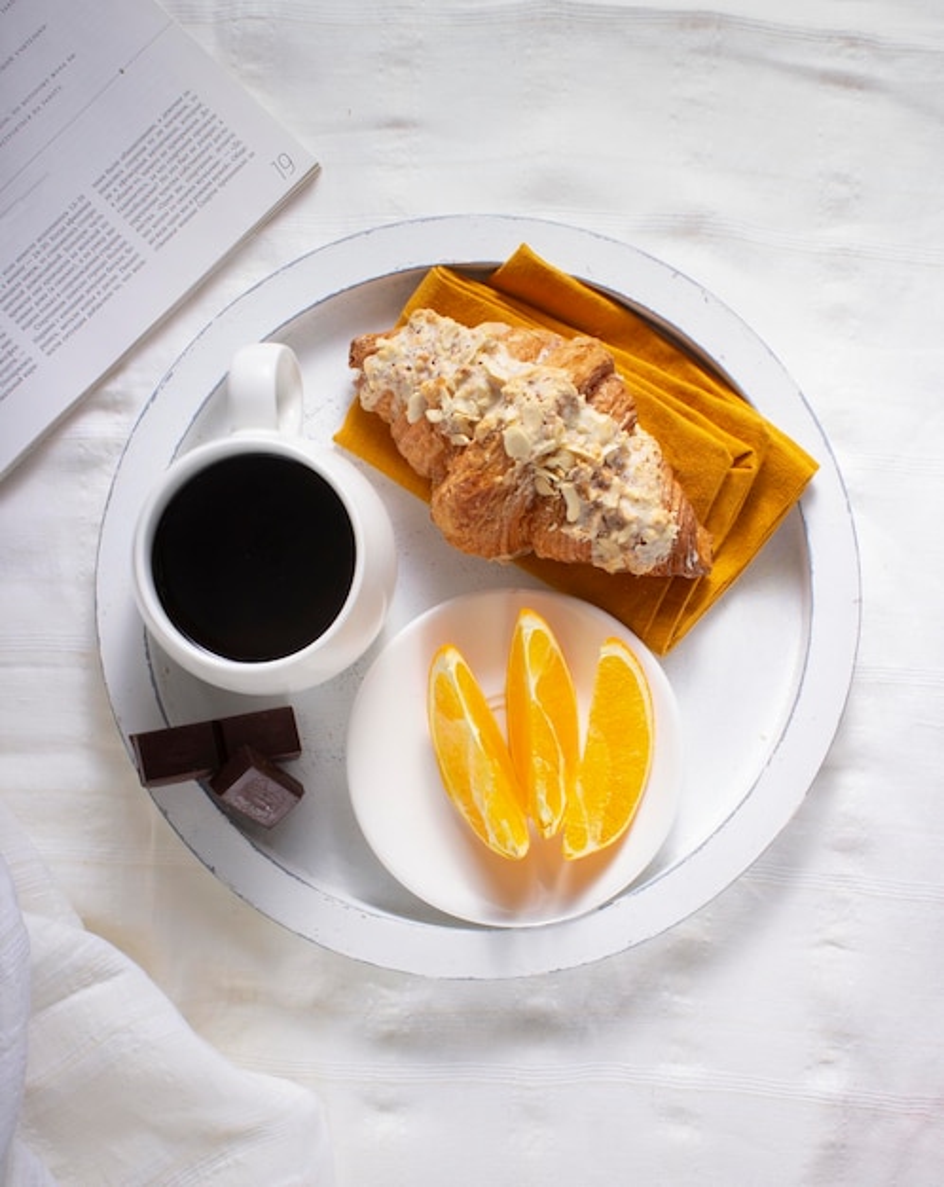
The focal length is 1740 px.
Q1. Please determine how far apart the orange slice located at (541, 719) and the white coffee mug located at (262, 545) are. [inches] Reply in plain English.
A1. Measured point to point, the orange slice located at (541, 719) and the white coffee mug located at (262, 545) are 4.9 inches apart.

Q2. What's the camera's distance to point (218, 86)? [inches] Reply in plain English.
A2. The distance between the camera and point (218, 86) comes out to 28.7 inches.

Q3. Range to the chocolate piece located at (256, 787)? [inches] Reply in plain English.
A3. The chocolate piece located at (256, 787) lies at roughly 26.2 inches from the camera.

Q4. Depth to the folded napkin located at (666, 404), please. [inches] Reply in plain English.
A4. The distance between the camera and the folded napkin located at (666, 404) comes out to 26.5 inches.

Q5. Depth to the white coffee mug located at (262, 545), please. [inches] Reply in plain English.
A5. Measured from the camera, the white coffee mug located at (262, 545) is 24.8 inches away.

